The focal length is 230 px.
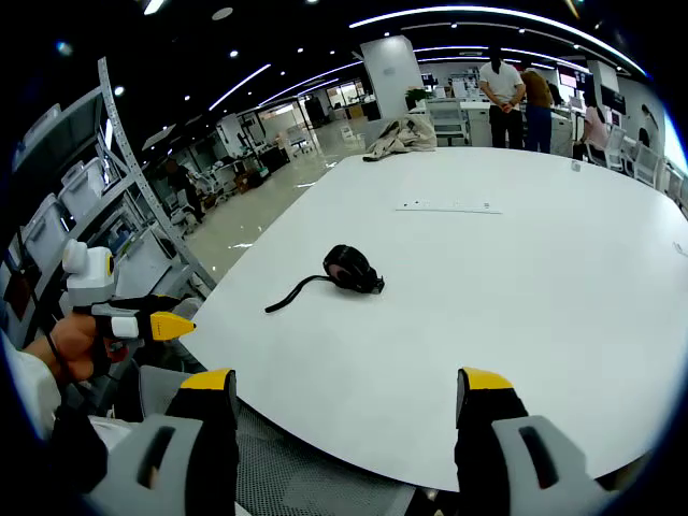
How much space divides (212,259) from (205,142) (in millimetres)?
4788

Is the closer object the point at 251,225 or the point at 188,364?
the point at 188,364

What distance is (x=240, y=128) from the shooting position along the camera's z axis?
485.0cm

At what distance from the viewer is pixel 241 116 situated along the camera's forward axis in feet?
15.650

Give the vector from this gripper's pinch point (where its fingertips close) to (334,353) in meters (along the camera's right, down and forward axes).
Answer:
(-0.026, 0.080, 0.225)

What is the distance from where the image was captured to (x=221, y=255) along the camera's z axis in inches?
98.69

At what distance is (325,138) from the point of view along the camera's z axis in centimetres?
515.5

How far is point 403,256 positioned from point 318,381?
0.294m

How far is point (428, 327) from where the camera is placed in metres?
0.333

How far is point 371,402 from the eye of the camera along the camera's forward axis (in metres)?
0.274

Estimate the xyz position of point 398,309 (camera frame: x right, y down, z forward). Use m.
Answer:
(0.085, 0.074, 0.376)

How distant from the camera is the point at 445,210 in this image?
0.542 meters

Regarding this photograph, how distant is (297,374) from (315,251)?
0.325m

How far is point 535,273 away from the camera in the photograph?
12.61 inches

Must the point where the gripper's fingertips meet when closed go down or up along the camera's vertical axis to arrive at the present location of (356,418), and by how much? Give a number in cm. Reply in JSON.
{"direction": "down", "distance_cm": 14.8}

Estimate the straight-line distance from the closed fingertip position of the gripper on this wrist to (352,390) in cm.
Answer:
20.7

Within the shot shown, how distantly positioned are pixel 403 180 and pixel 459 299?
1.738 feet

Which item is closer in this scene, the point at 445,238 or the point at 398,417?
the point at 398,417

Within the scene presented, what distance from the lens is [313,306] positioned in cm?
44.0

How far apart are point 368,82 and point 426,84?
1.512m

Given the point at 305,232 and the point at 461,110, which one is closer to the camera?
the point at 305,232

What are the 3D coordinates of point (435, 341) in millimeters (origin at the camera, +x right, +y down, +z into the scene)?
(132, 114, 312)

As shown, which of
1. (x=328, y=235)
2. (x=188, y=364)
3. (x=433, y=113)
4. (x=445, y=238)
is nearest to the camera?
(x=445, y=238)

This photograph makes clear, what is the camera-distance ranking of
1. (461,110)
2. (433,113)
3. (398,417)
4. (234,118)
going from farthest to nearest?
1. (234,118)
2. (433,113)
3. (461,110)
4. (398,417)

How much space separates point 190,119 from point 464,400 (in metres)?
6.715

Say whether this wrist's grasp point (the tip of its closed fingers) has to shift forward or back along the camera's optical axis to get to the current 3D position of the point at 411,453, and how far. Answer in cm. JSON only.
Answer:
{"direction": "forward", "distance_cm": 7.8}

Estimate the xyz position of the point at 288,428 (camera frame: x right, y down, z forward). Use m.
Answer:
(-0.089, 0.244, 0.269)
